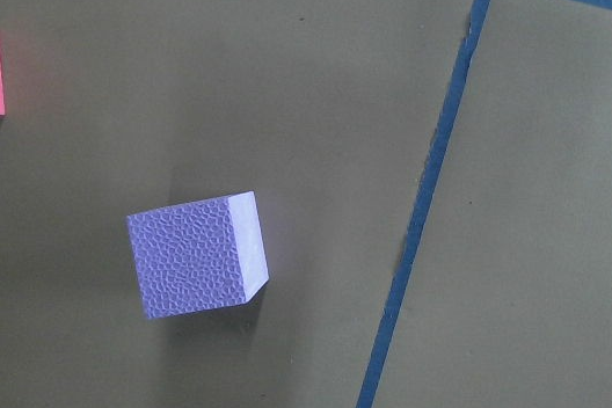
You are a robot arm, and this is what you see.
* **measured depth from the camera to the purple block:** 301 millimeters
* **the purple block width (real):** 79 millimeters
